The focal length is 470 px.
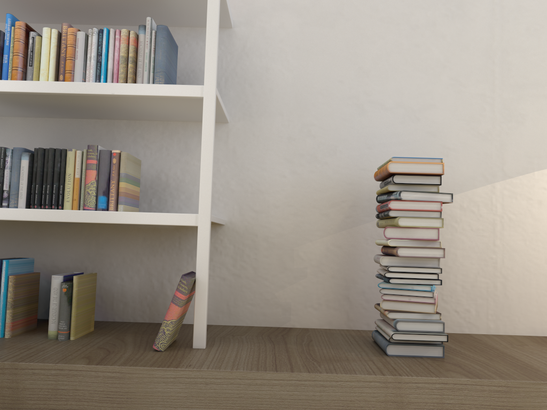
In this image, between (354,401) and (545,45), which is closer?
(354,401)

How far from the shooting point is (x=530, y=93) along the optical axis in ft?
7.06

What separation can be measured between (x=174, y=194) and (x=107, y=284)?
19.8 inches

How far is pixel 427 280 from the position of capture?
1667 millimetres

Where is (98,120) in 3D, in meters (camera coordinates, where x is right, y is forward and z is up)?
(-0.80, 2.17, 0.39)

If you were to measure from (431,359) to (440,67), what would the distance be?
1.30m

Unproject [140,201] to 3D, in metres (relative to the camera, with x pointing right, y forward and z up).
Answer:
(-0.60, 2.14, 0.02)

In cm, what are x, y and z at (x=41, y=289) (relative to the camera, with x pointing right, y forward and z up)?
(-103, 212, -38)

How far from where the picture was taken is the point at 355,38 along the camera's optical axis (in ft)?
7.15

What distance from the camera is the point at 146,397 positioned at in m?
1.38

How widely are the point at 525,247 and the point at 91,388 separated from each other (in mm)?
1834

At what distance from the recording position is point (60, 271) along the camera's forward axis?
6.96ft

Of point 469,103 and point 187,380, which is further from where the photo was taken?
point 469,103

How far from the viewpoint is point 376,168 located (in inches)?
84.0

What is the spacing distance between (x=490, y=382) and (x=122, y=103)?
63.9 inches

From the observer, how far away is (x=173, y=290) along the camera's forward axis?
2108 millimetres

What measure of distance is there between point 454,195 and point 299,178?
70 centimetres

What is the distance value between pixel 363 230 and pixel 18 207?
4.56ft

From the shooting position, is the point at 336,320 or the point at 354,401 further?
the point at 336,320

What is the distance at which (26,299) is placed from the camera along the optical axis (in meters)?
1.82

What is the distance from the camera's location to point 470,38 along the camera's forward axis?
7.12 feet
